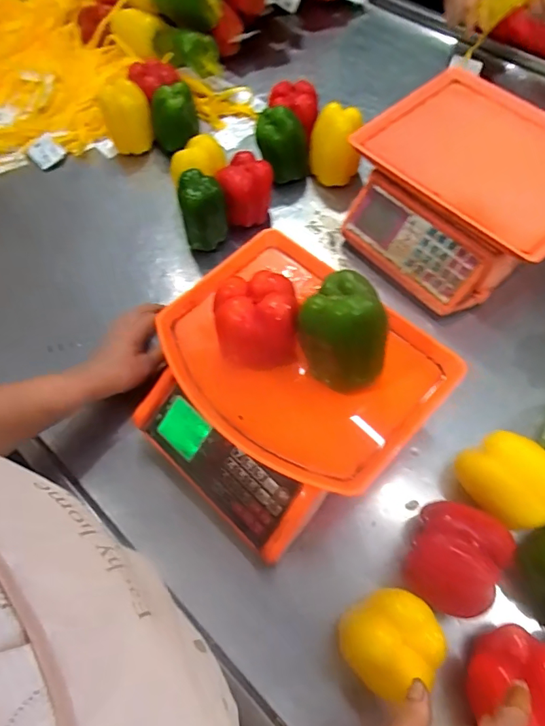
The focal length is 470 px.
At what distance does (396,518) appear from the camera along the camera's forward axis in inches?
20.49

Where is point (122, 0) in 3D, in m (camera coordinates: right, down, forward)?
(-0.273, -0.660, 0.876)

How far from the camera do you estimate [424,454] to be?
559 mm

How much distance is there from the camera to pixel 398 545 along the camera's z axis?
505mm

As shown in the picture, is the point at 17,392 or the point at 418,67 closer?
the point at 17,392

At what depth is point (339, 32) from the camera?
0.956m

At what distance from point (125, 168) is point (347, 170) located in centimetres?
38.8

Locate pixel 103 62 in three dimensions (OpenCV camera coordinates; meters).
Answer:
(-0.322, -0.575, 0.917)

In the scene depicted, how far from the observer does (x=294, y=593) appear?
19.10 inches

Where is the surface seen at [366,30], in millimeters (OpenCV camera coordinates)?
(190, -665, 945)

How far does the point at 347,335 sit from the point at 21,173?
0.716m

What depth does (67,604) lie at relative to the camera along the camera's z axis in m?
0.233

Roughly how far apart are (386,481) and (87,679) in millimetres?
396

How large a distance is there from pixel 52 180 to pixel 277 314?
2.008ft

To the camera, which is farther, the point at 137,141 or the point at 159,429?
the point at 137,141

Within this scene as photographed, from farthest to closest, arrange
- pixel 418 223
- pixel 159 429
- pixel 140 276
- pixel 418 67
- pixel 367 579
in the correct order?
pixel 418 67, pixel 140 276, pixel 418 223, pixel 159 429, pixel 367 579

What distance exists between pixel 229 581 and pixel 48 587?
291 mm

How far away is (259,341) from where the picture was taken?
45.5 centimetres

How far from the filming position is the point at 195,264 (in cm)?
72.5

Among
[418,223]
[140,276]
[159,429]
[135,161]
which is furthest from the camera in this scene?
[135,161]

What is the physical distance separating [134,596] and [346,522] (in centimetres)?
30.7

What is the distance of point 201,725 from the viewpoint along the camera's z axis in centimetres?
25.7

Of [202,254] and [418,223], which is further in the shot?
[202,254]
